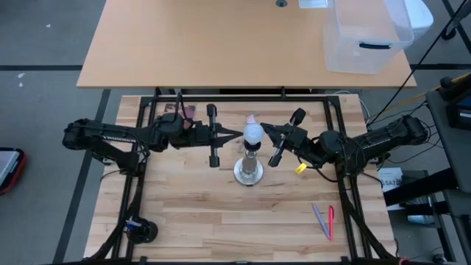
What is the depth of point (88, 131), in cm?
64.6
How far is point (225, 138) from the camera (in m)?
0.666
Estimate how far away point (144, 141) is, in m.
0.670
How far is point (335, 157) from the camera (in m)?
0.646
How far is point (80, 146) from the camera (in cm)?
67.5
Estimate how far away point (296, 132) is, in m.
0.608
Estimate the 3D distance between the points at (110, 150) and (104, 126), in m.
0.184
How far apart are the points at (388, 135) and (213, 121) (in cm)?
49.8
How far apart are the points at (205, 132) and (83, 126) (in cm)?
39.3
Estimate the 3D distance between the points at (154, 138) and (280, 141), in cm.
36.2
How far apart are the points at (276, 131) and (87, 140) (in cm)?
54.6
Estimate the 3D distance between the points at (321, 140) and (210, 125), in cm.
30.8
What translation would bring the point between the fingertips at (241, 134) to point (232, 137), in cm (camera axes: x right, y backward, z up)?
-2.5, 0.7, -0.8
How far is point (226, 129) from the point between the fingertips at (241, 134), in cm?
4.6
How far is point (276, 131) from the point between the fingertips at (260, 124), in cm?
5.1
